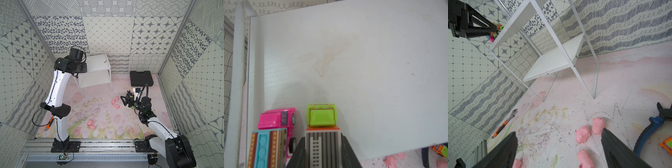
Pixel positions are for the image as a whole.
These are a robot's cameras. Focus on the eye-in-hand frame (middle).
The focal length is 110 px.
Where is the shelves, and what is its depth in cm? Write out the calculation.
Pixel: (372, 62)
Edges: (347, 0), (375, 157)
Span in the image = sqrt((375 - 347)**2 + (157 - 0)**2) = 159 px
Real span ~ 19.5 cm
Depth = focal length * real span / span in the image = 110 * 19.5 / 159 = 13.5 cm
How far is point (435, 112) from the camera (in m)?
0.117
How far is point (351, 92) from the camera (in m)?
0.127
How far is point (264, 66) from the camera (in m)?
0.140
